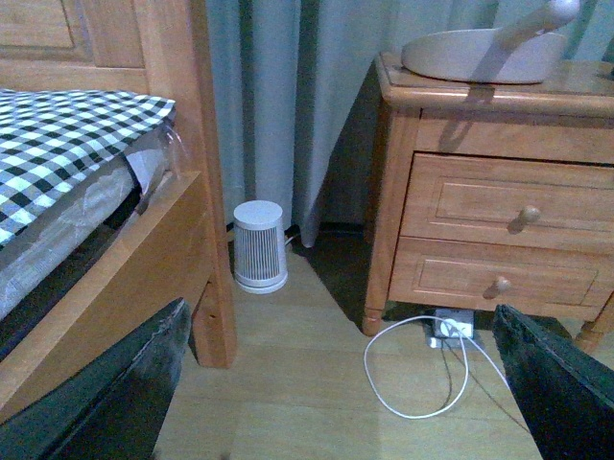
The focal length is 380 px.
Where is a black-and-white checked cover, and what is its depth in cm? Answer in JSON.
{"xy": [58, 144], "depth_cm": 29.2}
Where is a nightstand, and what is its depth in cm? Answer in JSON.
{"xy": [489, 192], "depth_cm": 57.4}
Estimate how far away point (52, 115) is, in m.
0.340
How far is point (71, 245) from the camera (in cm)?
29.6
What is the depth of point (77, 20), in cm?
41.7
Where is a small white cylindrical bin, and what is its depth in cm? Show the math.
Position in the image: (260, 245)
Opposite edges: (259, 200), (261, 293)
Size in pixels = √((261 − 259)² + (293 − 200)²) = 93 px
Real size ≈ 21.9 cm
Depth = focal length × real size / size in pixels = 380 × 21.9 / 93 = 89.5 cm
